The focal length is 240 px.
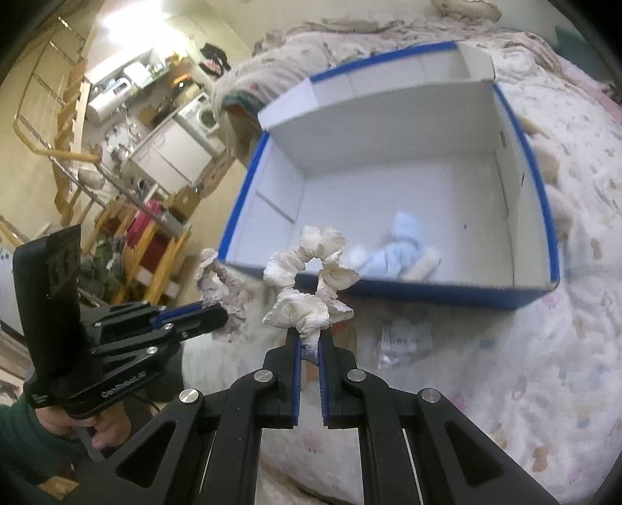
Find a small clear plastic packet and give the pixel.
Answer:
(404, 338)

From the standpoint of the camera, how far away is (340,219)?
13.63 inches

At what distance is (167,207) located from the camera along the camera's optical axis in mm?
1897

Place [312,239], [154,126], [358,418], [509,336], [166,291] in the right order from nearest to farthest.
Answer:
[358,418]
[312,239]
[509,336]
[166,291]
[154,126]

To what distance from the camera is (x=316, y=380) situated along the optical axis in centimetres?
25.4

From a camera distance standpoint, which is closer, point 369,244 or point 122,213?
point 369,244

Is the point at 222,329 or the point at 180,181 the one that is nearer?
the point at 222,329

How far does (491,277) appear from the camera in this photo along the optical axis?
0.678 ft

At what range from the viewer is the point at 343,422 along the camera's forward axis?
67 mm

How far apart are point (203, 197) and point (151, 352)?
2361 millimetres

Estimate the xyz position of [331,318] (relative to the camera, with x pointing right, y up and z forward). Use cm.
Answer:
(1.2, -2.6, 12.5)

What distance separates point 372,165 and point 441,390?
327mm

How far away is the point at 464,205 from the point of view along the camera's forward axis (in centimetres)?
24.7

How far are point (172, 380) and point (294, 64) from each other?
93.9 centimetres

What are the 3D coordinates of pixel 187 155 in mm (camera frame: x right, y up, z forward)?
(-1406, 1315, 2285)

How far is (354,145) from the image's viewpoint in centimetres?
32.5

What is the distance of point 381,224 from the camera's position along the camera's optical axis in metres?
0.31

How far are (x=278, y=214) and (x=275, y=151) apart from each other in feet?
0.34
